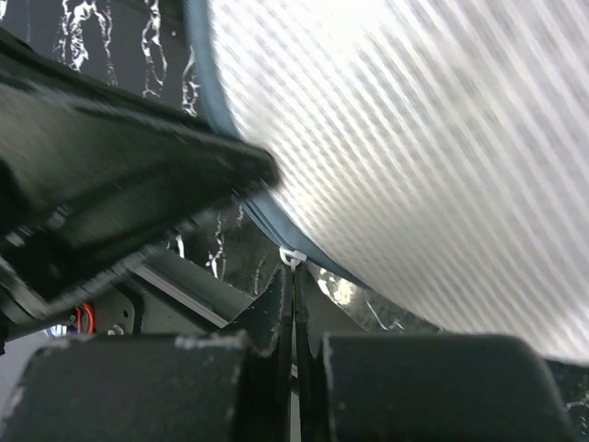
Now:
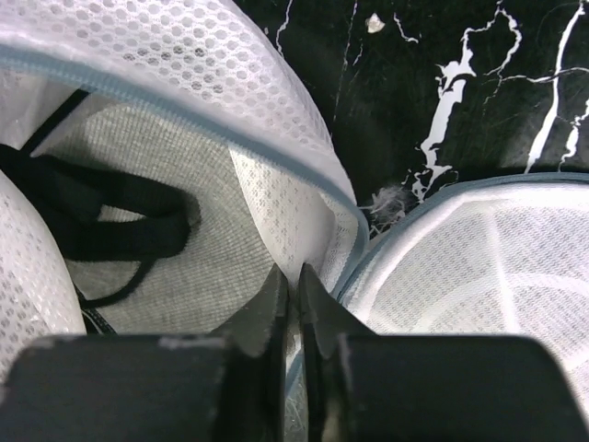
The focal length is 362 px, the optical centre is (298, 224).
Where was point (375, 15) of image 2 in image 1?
out of view
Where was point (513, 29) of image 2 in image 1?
out of view
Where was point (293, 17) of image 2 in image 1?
out of view
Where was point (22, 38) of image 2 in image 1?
out of view
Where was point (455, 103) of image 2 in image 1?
out of view
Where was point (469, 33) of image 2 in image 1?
out of view
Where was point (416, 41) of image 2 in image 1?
out of view
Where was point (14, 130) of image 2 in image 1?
out of view
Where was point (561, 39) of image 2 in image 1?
out of view
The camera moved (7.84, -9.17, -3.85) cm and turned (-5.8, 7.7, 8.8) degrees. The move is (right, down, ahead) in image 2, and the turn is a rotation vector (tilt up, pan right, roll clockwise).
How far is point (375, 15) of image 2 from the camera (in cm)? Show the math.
Match in image 1: out of view, so can't triangulate
Depth by eye ≈ 13.7 cm
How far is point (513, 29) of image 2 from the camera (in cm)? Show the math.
Match in image 1: out of view, so can't triangulate
Depth by eye ≈ 12.3 cm
